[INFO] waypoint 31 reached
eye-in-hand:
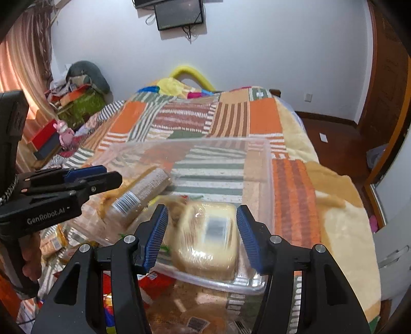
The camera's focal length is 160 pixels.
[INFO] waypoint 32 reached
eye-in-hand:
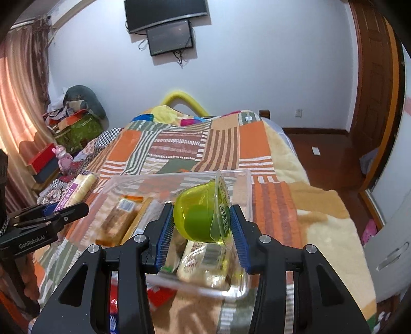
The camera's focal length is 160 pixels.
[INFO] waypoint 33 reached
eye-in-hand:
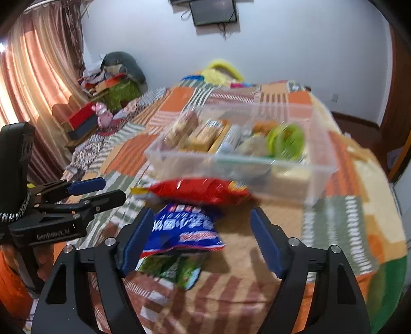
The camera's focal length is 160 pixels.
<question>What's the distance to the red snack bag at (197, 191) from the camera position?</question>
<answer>Around 0.145 meters.</answer>
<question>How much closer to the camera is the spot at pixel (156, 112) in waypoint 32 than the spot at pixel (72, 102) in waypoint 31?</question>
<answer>0.250 meters.</answer>
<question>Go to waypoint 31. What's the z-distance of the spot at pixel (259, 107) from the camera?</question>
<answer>Around 0.479 meters.</answer>
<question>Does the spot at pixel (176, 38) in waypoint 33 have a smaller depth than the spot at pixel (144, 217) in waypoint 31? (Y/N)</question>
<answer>N.</answer>
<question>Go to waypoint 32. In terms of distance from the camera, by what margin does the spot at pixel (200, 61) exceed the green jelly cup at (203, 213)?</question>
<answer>Around 1.062 meters.</answer>
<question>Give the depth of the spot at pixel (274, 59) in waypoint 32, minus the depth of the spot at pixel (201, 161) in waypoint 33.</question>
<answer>0.884 meters.</answer>
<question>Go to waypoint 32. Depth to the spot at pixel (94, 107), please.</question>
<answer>Around 1.321 meters.</answer>
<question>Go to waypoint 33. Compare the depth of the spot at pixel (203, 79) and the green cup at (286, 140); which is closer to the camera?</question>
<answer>The green cup at (286, 140).</answer>
